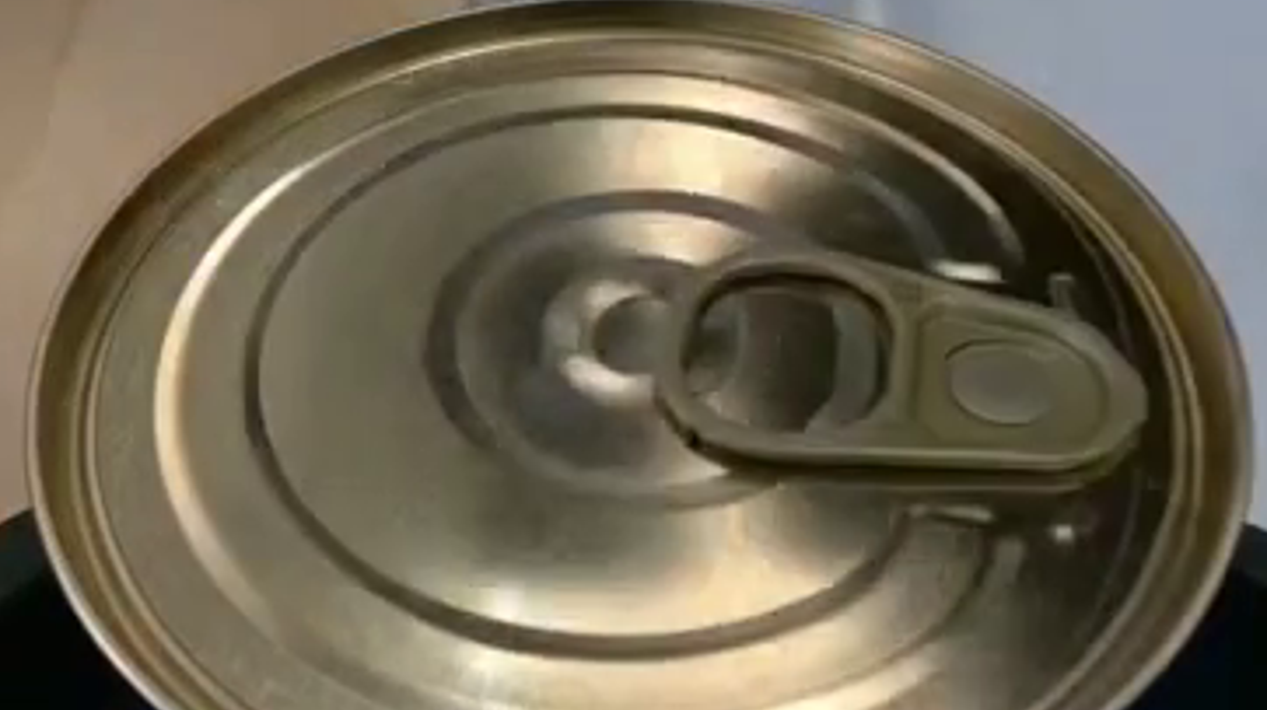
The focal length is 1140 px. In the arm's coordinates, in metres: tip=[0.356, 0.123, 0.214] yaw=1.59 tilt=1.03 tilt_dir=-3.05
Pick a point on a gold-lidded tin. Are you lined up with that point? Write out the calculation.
Gold-lidded tin: at (533, 561)
Where the gripper would land, going straight down: (612, 503)
Gap right in the image: about -0.004 m
Gap up in the image: about -0.019 m
Image right, in the arm's axes = (cos(yaw), sin(yaw)) = (cos(1.59), sin(1.59)) = (-0.019, 1.000)
Image up, in the arm's axes = (-sin(yaw), cos(yaw)) = (-1.000, -0.019)
Move = gap right * image right + gap up * image up = -0.004 * (-0.019, 1.000) + (-0.019) * (-1.000, -0.019) = (0.019, -0.004) m
New position = tip + move = (0.356, 0.123) + (0.019, -0.004) = (0.375, 0.119) m
Distance to move = sqrt(0.019^2 + (-0.004)^2) = 0.019 m
Lined up (within 0.02 m)? 0.019 < 0.02, so yes
